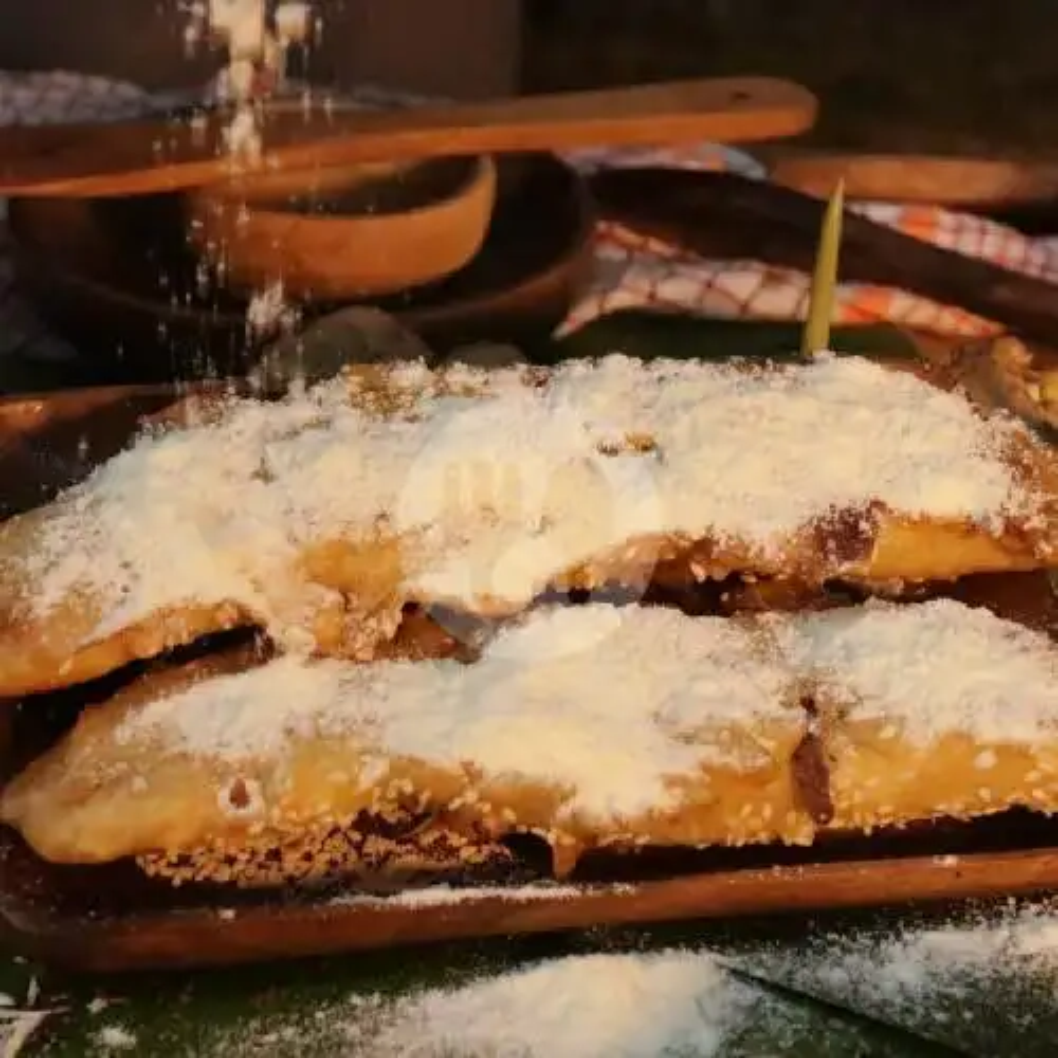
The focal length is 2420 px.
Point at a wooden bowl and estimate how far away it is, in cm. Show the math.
Pixel: (345, 227)
Edges: (193, 240), (491, 214)
Span in pixels = sqrt((491 - 193)^2 + (240 - 214)^2) = 299 px
True span ≈ 8.0 cm
Distance from the camera = focal length * true span / span in pixels = 2420 * 8.0 / 299 = 64.7 cm
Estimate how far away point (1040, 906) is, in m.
0.532
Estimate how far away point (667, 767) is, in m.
0.505
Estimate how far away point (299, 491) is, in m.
0.538
